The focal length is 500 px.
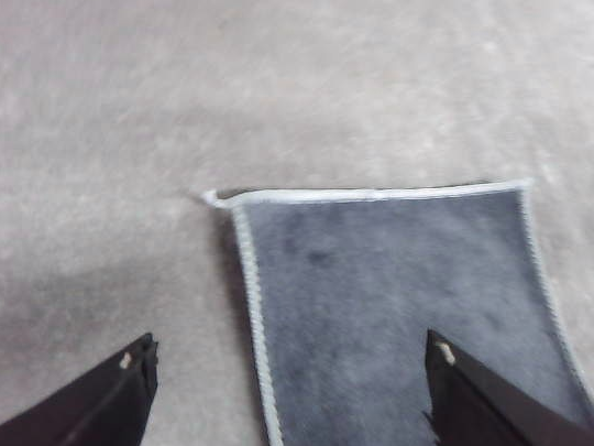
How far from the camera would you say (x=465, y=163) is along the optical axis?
0.370 metres

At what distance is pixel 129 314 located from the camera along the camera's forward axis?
206 millimetres

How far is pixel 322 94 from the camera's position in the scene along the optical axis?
1.045 feet

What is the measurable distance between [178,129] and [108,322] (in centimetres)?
10.3

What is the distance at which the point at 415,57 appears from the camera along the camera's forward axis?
1.274 feet

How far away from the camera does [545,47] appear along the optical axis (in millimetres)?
516

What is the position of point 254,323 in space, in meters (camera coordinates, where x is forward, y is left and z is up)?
(0.232, 0.020, -0.047)

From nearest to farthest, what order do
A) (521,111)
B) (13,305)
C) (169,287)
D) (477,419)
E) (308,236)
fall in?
1. (477,419)
2. (13,305)
3. (169,287)
4. (308,236)
5. (521,111)

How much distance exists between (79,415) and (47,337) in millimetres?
119

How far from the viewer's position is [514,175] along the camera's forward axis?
397mm

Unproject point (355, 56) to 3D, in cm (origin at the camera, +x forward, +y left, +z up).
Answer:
(35.1, -4.1, 11.6)

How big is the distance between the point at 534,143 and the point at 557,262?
4.30 inches

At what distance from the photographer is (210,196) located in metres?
0.248

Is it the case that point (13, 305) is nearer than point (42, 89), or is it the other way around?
point (13, 305)

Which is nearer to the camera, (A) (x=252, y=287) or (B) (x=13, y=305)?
(B) (x=13, y=305)

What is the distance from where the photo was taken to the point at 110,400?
0.304 feet

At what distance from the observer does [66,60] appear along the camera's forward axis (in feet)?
0.775

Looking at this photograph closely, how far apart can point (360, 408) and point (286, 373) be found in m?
0.043

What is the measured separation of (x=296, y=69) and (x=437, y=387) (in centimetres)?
24.4

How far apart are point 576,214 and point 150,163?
35.8 cm

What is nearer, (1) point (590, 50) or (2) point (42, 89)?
(2) point (42, 89)

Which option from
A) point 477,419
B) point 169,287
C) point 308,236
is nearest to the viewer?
point 477,419

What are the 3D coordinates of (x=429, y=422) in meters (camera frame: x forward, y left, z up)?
(0.260, -0.069, -0.103)
